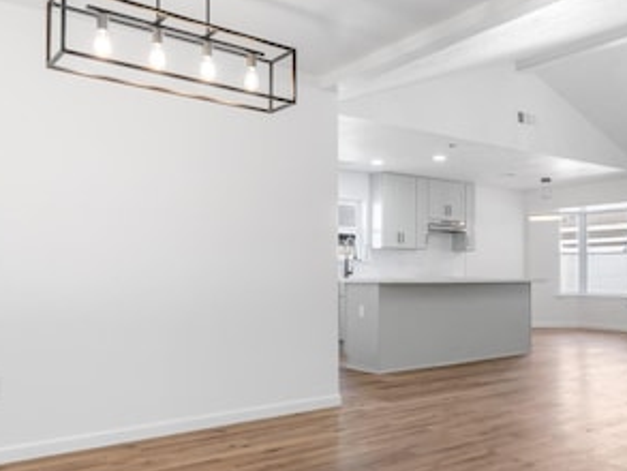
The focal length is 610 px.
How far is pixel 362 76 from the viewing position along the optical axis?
4.43 meters

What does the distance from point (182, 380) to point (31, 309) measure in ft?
3.12

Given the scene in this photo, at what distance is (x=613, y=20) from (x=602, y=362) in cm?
371

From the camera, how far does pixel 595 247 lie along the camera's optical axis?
928 centimetres

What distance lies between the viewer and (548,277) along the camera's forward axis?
9.77 m

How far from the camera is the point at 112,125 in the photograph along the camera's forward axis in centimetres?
407

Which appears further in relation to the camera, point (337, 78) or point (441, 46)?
point (337, 78)

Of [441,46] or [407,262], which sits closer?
[441,46]

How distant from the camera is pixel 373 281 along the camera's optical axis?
6038mm

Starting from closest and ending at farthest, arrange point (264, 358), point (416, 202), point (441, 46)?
point (441, 46)
point (264, 358)
point (416, 202)

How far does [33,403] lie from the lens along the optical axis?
383 cm

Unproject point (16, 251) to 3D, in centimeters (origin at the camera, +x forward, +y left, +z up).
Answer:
(383, 157, -10)

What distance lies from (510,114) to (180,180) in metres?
4.16

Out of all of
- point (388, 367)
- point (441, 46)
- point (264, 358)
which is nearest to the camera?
point (441, 46)

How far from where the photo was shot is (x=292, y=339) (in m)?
4.59

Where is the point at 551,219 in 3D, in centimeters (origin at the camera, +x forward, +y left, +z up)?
(987, -405, 28)

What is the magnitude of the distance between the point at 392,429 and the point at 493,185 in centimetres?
653

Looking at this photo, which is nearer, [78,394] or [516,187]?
[78,394]

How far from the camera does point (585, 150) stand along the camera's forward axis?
7554 millimetres

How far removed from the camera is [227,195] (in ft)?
14.4

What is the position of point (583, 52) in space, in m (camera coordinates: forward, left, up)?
(6.00, -2.80, 1.91)

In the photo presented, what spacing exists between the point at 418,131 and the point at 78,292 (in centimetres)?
353

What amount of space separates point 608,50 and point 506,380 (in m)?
3.58
